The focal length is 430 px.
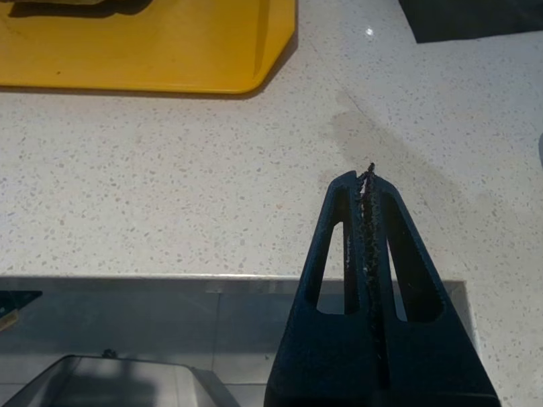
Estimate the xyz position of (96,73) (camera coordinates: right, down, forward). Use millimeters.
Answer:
(-162, -122, 427)

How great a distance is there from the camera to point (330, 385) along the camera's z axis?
0.073m

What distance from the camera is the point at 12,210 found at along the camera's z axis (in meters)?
0.361

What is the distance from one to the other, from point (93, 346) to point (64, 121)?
906 millimetres

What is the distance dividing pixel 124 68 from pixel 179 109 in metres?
0.073

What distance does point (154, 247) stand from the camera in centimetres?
34.4

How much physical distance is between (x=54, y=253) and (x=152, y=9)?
27.3 cm

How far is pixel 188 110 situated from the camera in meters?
0.408

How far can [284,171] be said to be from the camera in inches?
14.74

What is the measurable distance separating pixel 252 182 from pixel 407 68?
0.669ft

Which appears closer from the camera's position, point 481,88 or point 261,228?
point 261,228

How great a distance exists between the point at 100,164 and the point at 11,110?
104mm

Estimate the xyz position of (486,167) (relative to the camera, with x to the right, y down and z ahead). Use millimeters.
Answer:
(195, -32, 374)

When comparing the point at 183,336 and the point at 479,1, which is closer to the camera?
the point at 479,1

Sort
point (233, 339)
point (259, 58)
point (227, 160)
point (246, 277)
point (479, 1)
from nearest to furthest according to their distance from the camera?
point (246, 277) → point (227, 160) → point (259, 58) → point (479, 1) → point (233, 339)

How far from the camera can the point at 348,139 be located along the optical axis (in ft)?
1.280

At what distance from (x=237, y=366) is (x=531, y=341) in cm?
91.9

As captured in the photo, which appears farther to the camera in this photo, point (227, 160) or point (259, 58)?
point (259, 58)

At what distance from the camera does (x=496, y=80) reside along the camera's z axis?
0.424 meters

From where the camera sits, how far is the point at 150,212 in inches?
14.10

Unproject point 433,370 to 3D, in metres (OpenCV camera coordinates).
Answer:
(0.029, 0.030, 0.074)

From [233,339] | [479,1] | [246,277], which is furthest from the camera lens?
[233,339]

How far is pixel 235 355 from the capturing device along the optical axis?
113.2 centimetres
